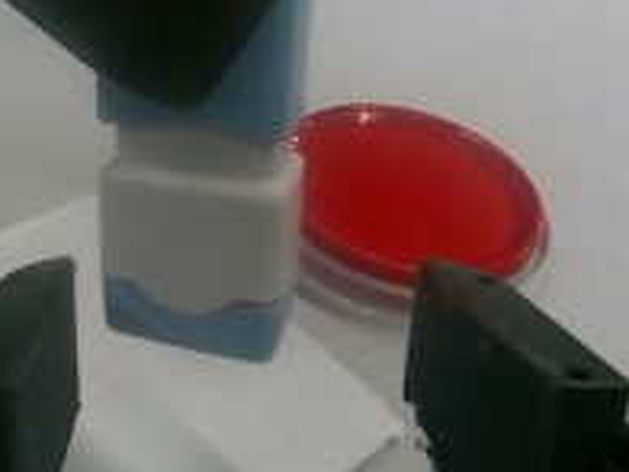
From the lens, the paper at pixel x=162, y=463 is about 5 inches away.
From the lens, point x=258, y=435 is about 6 inches away.
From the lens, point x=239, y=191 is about 3 inches away.
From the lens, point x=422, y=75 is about 11 inches away.
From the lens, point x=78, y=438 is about 5 inches away.
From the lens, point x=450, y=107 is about 11 inches away.
